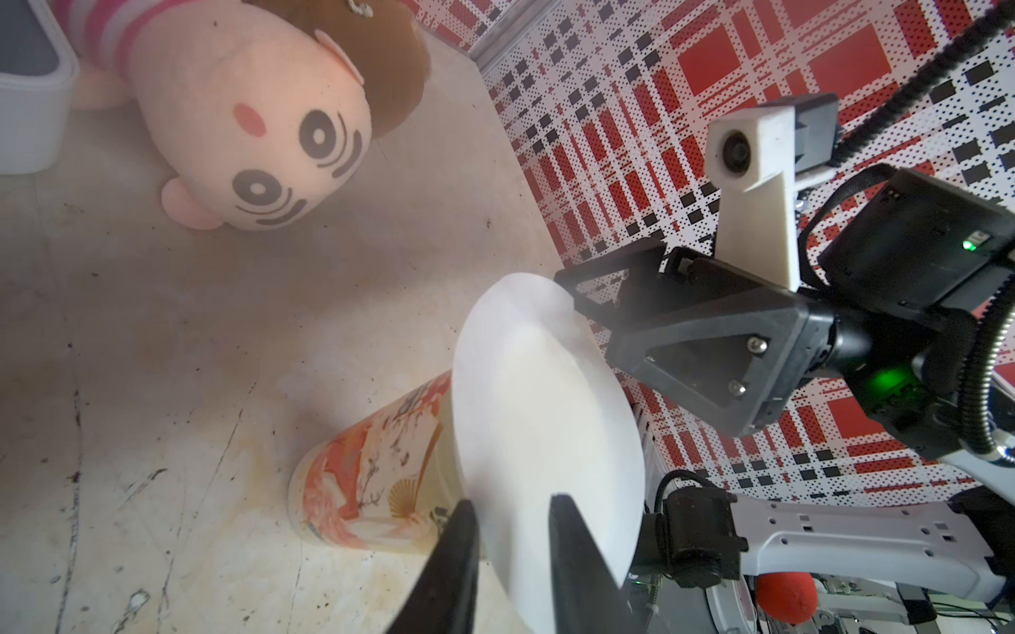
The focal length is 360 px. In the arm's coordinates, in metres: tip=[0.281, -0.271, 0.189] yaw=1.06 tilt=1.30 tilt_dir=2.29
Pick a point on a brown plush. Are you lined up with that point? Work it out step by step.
Brown plush: at (382, 43)
Spot straight below the gripper: (504, 516)
Gap right in the image ≈ -0.073 m
Gap up in the image ≈ 0.304 m
Image right, in the arm's axes = (cos(yaw), sin(yaw)) = (cos(1.06), sin(1.06)) = (0.489, 0.872)
Image up, in the arm's axes = (-sin(yaw), cos(yaw)) = (-0.872, 0.489)
Move = gap right × image right + gap up × image up = -0.073 × (0.489, 0.872) + 0.304 × (-0.872, 0.489) = (-0.301, 0.085) m
Target = tip + move = (0.281, -0.271) + (-0.301, 0.085) = (-0.020, -0.186) m
Length of the move = √((-0.301)² + 0.085²) = 0.313 m
Lined up (within 0.02 m)? 0.313 ≥ 0.02, so no
